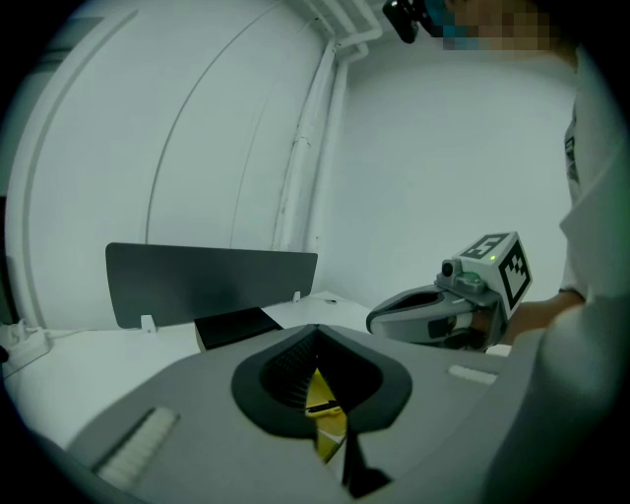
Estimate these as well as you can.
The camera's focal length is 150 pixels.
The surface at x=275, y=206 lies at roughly 26.9 in from the camera.
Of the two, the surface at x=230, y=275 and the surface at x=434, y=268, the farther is the surface at x=434, y=268.
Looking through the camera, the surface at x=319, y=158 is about 32.5 in away.
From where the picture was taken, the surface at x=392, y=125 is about 29.3 in away.
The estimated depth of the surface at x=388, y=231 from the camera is 30.4 in.
